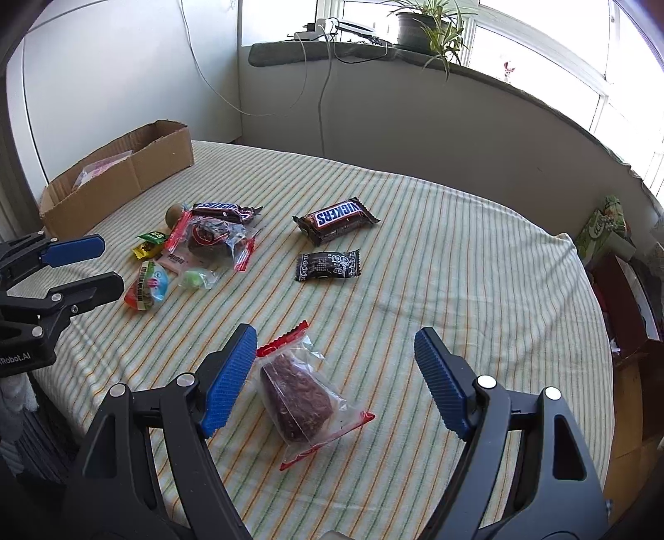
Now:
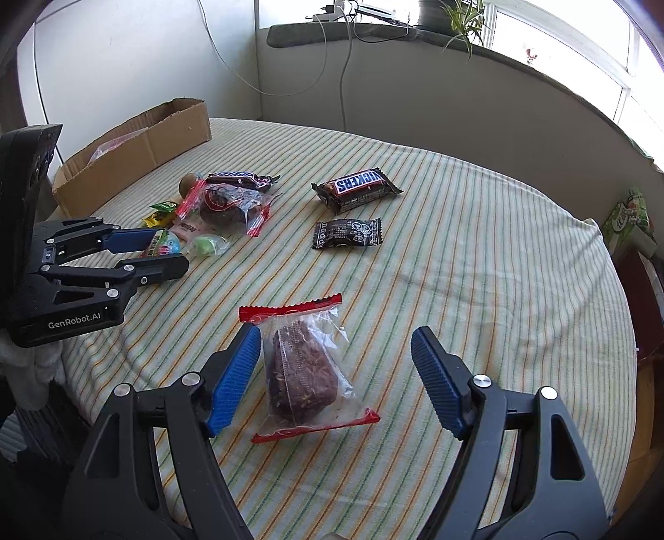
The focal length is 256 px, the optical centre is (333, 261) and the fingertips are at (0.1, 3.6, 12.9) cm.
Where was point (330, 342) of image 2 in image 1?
[316, 370]
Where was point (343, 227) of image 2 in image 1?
[323, 259]
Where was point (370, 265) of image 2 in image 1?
[349, 295]
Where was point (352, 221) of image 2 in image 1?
[332, 253]
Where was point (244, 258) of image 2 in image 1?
[232, 291]
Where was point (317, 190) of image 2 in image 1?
[298, 222]
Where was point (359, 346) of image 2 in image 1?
[342, 371]
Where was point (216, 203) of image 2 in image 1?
[203, 237]
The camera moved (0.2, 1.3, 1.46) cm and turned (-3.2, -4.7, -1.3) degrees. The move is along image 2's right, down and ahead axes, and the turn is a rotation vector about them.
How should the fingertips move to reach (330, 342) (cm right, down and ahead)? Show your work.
Same point in image 1: (316, 370)
Lens distortion: too large to triangulate
Depth by eye ≈ 11.6 cm
Right of the camera = (x − centre x) × depth / focal length = (330 − 333) × 11.6 / 256 = -0.1 cm
Down from the camera = (y − centre y) × depth / focal length = (342 − 261) × 11.6 / 256 = 3.7 cm
From the fingertips = (right, down, depth) − fingertips = (-0.1, 3.7, 11.6) − (0.1, 3.6, 12.9) = (-0.2, 0.1, -1.3) cm
If I closed now, would that point be between the fingertips? yes
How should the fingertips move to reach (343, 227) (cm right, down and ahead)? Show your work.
Same point in image 1: (323, 259)
Lens distortion: small
Without the rotation = (323, 259) rotated by (3.2, 4.7, 1.3) degrees = (344, 245)
Shift in y = 245 − 227 = 18 px
Pixels from centre = 245 − 261 = -16 px
Depth = (focal length × move down − pixels from centre × move ahead) / shift = (256 × 1.3 − (-16) × 1.46) / 18 = (332.8 − (-23.36)) / 18 = 356.16 / 18 = 19.8 cm
Right of the camera = (x − centre x) × depth / focal length = (343 − 333) × 19.8 / 256 = 0.8 cm
Down from the camera = (y − centre y) × depth / focal length = (227 − 261) × 19.8 / 256 = -2.6 cm
From the fingertips = (right, down, depth) − fingertips = (0.8, -2.6, 19.8) − (0.1, 3.6, 12.9) = (0.7, -6.2, 6.9) cm
If I closed now, would that point be between the fingertips? no
